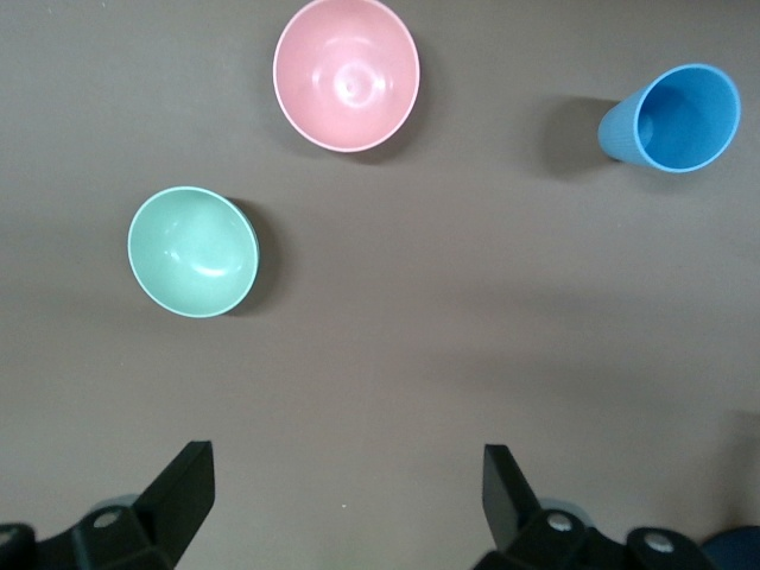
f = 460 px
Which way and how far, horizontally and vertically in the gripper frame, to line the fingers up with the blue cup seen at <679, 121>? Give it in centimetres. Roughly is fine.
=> right: 29, up: 18
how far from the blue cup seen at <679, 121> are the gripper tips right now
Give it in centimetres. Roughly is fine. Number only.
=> 44
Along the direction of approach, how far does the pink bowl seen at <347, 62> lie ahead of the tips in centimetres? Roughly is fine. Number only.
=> 32
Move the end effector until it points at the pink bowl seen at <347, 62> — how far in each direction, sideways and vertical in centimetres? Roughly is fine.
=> left: 2, up: 25
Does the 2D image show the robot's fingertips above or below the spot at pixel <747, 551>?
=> above
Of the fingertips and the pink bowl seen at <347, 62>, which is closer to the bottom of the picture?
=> the fingertips
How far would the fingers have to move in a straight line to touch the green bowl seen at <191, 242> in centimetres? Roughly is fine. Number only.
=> 42
